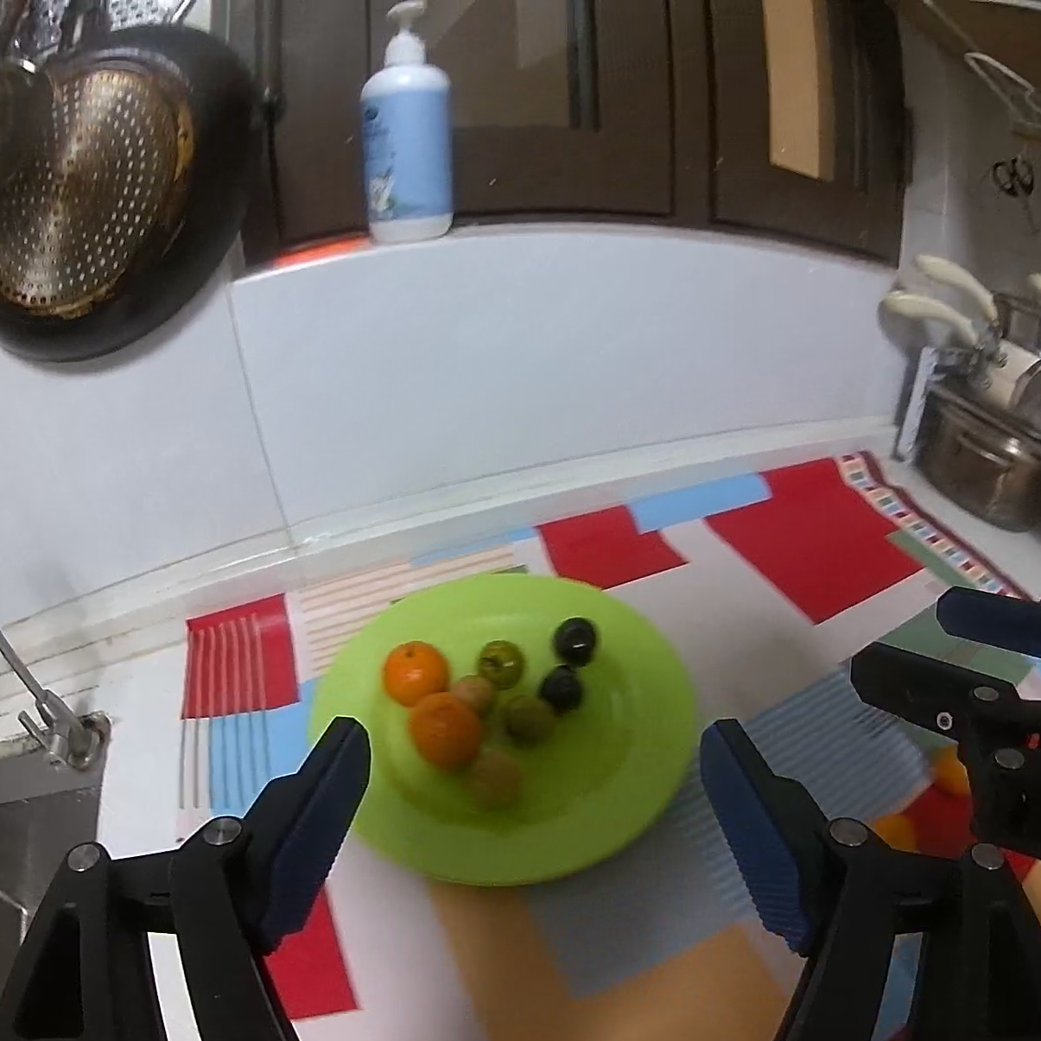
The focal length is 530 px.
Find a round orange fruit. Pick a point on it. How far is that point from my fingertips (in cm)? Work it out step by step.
Where the fingertips would meet: at (533, 724), depth ~ 13.1 cm
Round orange fruit: at (447, 731), depth ~ 25.2 cm
Forward = object depth - fingertip depth = 25.2 - 13.1 = 12.1 cm
Right of the fingertips ~ -4.3 cm
Down from the fingertips ~ 3.6 cm
Total distance = sqrt(forward**2 + right**2 + down**2) = sqrt(12.1**2 + (-4.3)**2 + 3.6**2) = 13.3 cm
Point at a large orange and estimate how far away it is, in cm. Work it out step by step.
Pixel: (413, 669)
Opposite edges: (383, 685), (444, 657)
Size in the image = sqrt((444 - 383)**2 + (685 - 657)**2) = 67 px
Physical size ~ 3.8 cm
Depth = focal length * physical size / size in the image = 530 * 3.8 / 67 = 30.1 cm
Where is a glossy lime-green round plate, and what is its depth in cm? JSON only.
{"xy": [615, 762], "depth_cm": 26.8}
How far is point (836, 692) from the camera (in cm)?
30.3
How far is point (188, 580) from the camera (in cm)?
34.3
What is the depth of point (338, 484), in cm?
36.0
